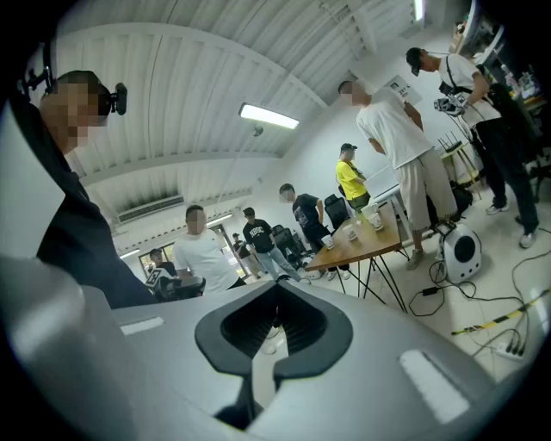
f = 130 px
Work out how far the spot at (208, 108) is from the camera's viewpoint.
1277 mm
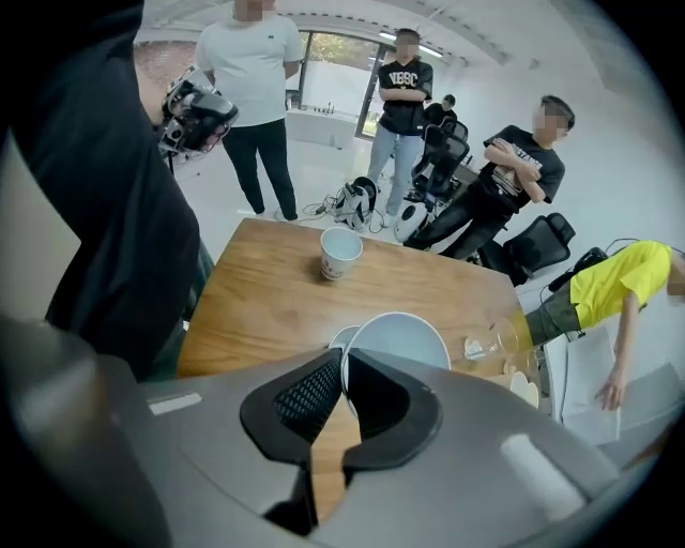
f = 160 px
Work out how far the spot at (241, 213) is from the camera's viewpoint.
1331 mm
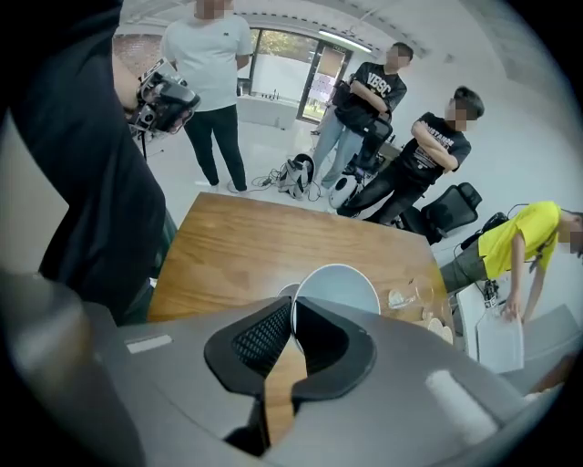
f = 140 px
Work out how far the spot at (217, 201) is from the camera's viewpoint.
349 mm
